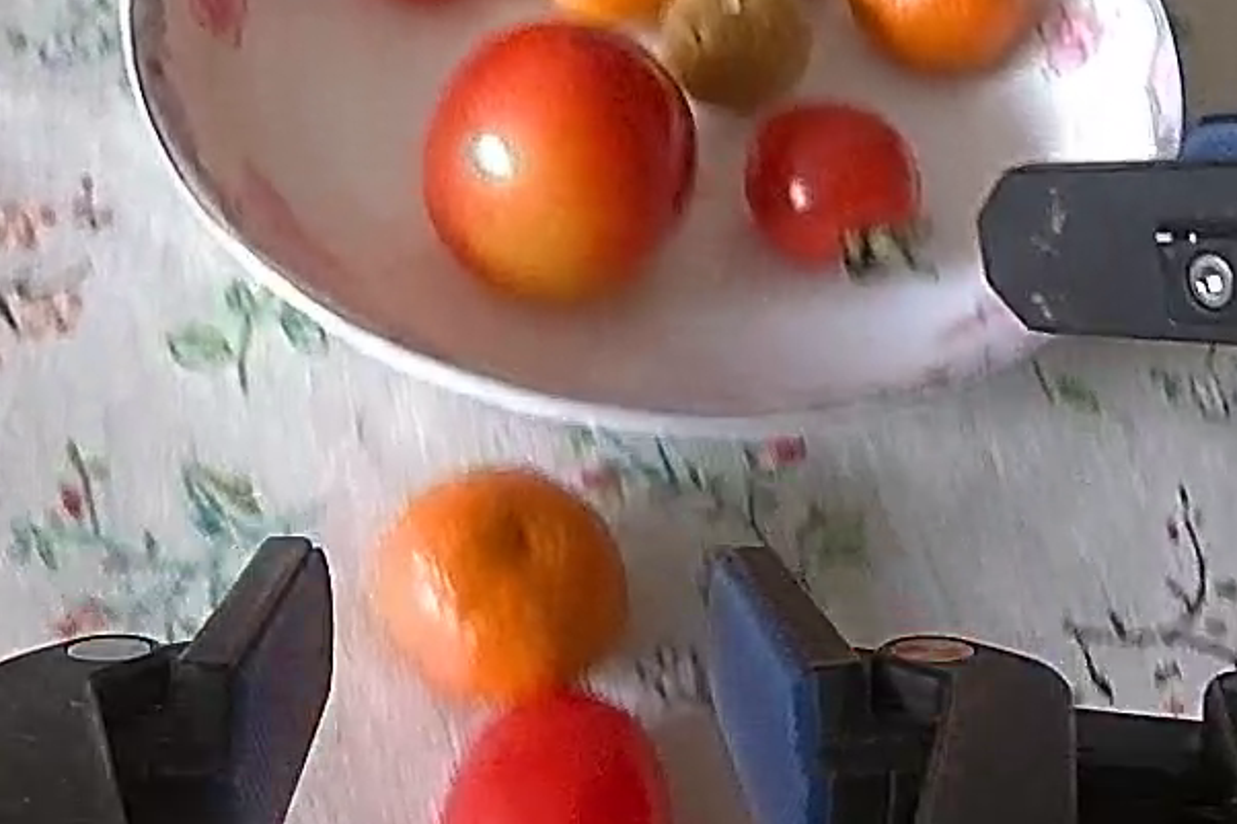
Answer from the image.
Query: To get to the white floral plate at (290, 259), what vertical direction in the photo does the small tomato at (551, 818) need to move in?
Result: up
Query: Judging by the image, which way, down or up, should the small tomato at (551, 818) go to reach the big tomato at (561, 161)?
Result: up
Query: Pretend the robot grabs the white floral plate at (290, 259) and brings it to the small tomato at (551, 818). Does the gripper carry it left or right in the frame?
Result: right
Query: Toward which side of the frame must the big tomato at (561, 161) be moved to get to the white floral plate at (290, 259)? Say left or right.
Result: left
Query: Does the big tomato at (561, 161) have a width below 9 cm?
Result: yes
